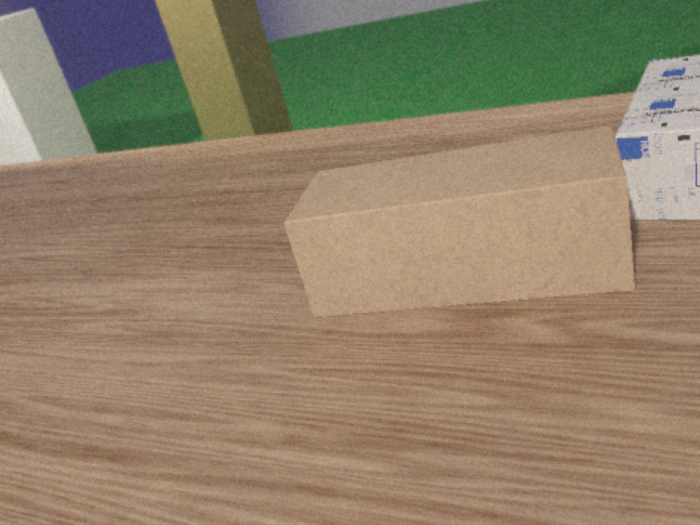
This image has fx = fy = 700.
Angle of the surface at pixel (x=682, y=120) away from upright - 90 deg
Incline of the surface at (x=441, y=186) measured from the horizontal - 0 deg
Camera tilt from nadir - 63 deg
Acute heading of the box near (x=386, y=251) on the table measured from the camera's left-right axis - 13 deg
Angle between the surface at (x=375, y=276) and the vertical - 0 deg
